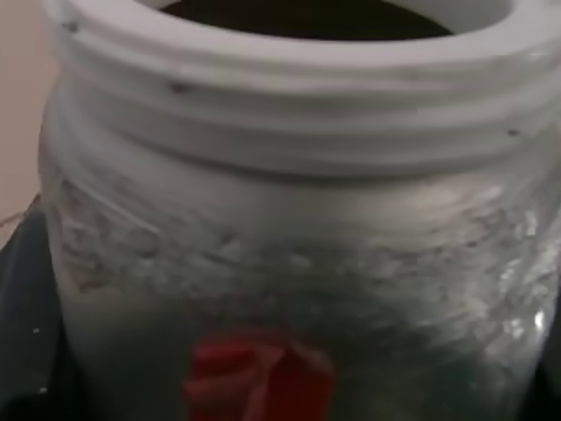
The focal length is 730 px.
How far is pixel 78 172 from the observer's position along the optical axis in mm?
56

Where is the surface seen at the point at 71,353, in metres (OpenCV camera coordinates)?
(-0.019, 0.013, 0.064)

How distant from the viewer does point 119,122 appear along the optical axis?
0.176 ft

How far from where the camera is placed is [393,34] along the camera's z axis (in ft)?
0.230

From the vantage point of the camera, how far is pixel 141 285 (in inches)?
2.23

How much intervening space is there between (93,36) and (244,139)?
1.4cm

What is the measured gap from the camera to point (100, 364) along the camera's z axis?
0.201 feet

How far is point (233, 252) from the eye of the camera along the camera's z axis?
5.5cm

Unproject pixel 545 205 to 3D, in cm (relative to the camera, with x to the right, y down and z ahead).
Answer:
(2.1, -0.1, 6.1)

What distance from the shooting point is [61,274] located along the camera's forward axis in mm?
61

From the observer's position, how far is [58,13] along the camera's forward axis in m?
0.054

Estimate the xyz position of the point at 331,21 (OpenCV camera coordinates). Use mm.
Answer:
(5, -19, 71)

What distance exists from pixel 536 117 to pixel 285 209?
0.020 m

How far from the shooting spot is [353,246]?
55 millimetres

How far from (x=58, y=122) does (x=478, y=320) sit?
0.121 ft
